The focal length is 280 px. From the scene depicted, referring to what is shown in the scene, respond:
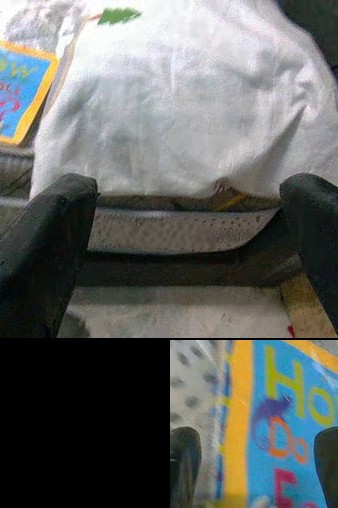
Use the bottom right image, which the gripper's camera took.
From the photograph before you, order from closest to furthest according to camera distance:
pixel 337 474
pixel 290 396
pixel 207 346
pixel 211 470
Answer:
pixel 337 474
pixel 211 470
pixel 207 346
pixel 290 396

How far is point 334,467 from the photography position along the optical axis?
0.085 metres

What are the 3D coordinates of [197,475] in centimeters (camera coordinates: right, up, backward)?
(-2.2, -1.9, -10.4)

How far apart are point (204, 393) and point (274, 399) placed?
0.150 ft

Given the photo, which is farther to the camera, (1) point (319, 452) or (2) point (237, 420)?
(2) point (237, 420)

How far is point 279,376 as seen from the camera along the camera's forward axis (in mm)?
182

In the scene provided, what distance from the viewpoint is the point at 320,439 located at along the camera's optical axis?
99 millimetres

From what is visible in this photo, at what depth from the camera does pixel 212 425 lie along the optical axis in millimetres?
144

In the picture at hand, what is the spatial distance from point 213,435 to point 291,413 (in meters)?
0.058

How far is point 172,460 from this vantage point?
2.83 inches

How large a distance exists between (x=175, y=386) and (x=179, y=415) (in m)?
0.016

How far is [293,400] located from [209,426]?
6.4 centimetres

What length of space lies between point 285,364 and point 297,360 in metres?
0.015

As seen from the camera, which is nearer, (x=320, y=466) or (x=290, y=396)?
(x=320, y=466)

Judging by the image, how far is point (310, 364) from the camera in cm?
20.8

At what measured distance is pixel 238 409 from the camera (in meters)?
0.155

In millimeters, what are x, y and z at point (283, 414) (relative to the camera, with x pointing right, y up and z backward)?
(18, 6, -172)

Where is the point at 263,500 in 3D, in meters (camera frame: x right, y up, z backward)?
(0.005, -0.041, -0.147)

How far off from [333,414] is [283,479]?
75mm

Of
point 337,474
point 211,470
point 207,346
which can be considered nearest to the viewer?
point 337,474

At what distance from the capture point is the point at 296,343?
206 millimetres

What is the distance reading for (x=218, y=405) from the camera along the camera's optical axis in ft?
0.490

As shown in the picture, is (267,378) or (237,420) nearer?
(237,420)
